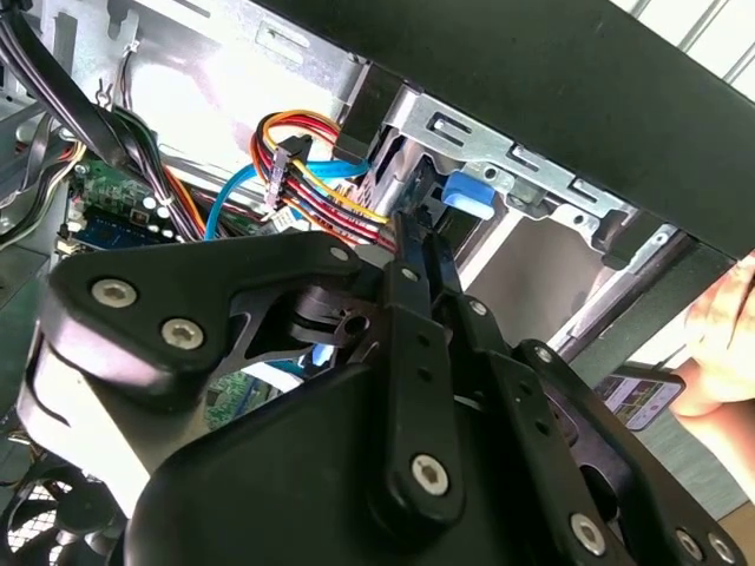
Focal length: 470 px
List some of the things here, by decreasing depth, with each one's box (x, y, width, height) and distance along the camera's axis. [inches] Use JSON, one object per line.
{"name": "green circuit board", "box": [205, 371, 72, 59], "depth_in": 16.2}
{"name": "black computer fan", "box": [0, 454, 124, 112], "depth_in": 12.9}
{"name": "green circuit board", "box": [222, 211, 39, 24], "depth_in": 11.8}
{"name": "green circuit board", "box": [78, 159, 74, 65], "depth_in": 11.5}
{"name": "multicolored wire bundle", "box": [0, 142, 86, 109], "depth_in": 11.1}
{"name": "multicolored wire bundle", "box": [113, 107, 93, 134], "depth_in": 8.7}
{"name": "multicolored wire bundle", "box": [250, 110, 144, 139], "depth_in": 5.9}
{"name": "metal drive bracket", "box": [386, 86, 250, 165], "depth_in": 5.7}
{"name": "black cable bundle", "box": [0, 0, 126, 167], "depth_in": 5.6}
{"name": "blue plastic latch", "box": [441, 172, 54, 49], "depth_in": 5.6}

